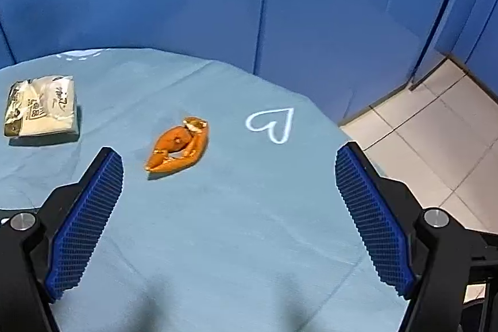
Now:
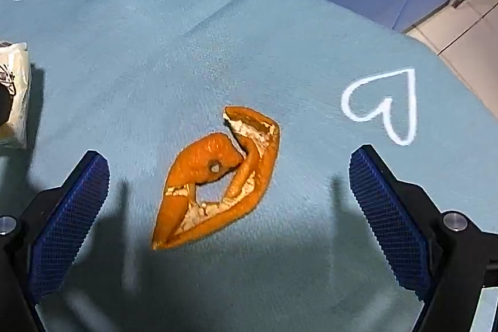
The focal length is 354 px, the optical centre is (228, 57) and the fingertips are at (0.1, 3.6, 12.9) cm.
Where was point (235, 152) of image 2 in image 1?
[187, 136]
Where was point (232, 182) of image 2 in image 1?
[186, 149]
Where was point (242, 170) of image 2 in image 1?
[190, 143]
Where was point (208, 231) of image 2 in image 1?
[172, 169]
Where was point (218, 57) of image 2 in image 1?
[183, 98]
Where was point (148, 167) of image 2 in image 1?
[142, 146]
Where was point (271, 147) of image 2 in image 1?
[204, 133]
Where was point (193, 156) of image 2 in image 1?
[168, 135]
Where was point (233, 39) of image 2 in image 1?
[192, 89]
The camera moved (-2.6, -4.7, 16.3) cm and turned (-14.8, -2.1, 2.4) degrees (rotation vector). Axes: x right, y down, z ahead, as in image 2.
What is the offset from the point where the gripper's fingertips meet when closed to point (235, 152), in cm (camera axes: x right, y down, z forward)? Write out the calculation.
In image 1: (187, 136)
Lens distortion: small
Corrected for the turn = (187, 136) rotated by (14.8, 2.1, -2.4) degrees = (202, 45)
Parallax in y = 45 − 152 = -107 px
Pixels from centre = 45 − 57 = -12 px
Depth = (focal length × move down − pixels from centre × move ahead) / parallax = (354 × (-4.7) − (-12) × 16.3) / (-107) = (-1663.8 − (-195.6)) / (-107) = -1468.2 / (-107) = 13.7 cm
Right of the camera ≈ 0.3 cm
Down from the camera ≈ 3.8 cm
From the fingertips = (right, down, depth) − fingertips = (0.3, 3.8, 13.7) − (0.1, 3.6, 12.9) = (0.2, 0.2, 0.8) cm
Would closing now pinch that exact spot? maybe
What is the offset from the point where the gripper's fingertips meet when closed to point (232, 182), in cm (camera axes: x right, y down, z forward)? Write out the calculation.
In image 1: (186, 149)
Lens distortion: small
Corrected for the turn = (186, 149) rotated by (14.8, 2.1, -2.4) degrees = (202, 57)
Parallax in y = 57 − 182 = -125 px
Pixels from centre = 57 − 57 = 0 px
Depth = (focal length × move down − pixels from centre × move ahead) / parallax = (354 × (-4.7) − 0 × 16.3) / (-125) = (-1663.8 − 0) / (-125) = -1663.8 / (-125) = 13.3 cm
Right of the camera ≈ 0.2 cm
Down from the camera ≈ 4.9 cm
From the fingertips = (right, down, depth) − fingertips = (0.2, 4.9, 13.3) − (0.1, 3.6, 12.9) = (0.1, 1.3, 0.4) cm
Would closing now pinch that exact spot? maybe
